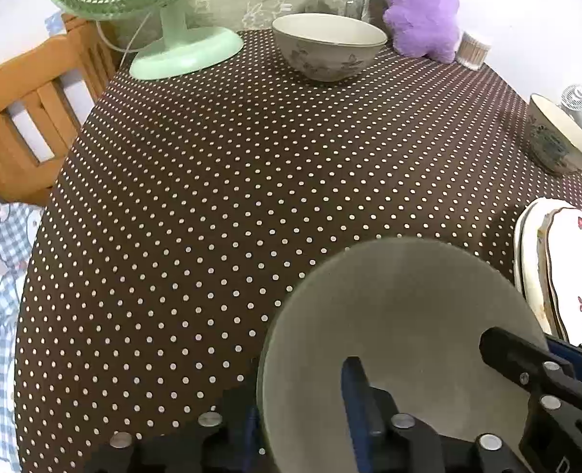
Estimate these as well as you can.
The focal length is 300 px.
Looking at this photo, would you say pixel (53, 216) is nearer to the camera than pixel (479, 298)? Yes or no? no
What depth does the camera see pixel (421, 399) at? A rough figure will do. approximately 11 centimeters
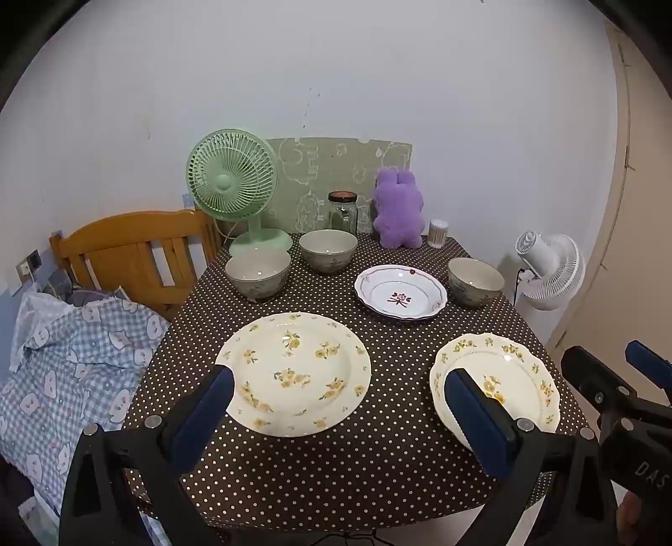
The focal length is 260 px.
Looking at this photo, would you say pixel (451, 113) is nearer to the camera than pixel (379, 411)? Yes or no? no
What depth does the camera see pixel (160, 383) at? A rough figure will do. approximately 30 centimeters
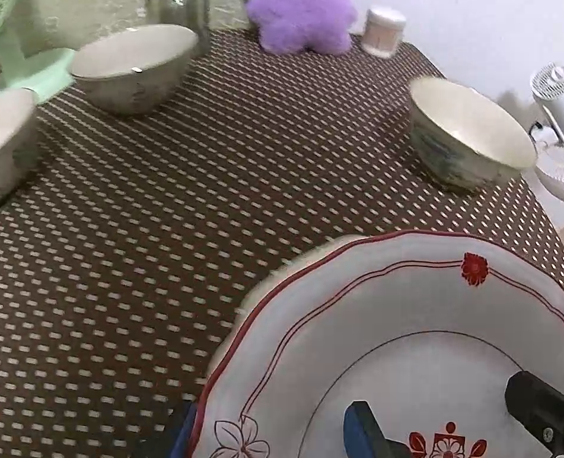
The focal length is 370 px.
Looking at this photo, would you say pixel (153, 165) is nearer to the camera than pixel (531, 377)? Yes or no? no
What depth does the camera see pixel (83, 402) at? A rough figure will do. approximately 17 centimeters
